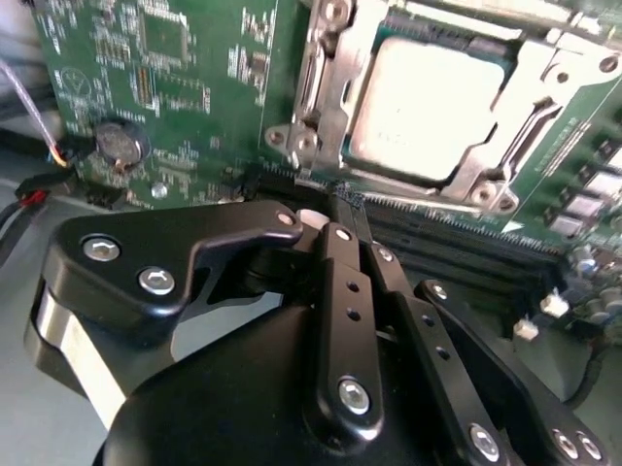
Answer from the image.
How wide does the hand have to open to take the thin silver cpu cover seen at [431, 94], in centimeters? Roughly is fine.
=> I'd say 4 centimeters.
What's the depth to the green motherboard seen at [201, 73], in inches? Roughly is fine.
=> Maybe 6 inches.
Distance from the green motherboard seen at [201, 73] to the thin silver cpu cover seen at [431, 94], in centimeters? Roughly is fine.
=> Roughly 8 centimeters in a straight line.
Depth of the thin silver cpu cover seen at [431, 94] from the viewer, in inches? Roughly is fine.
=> I'd estimate 5 inches.
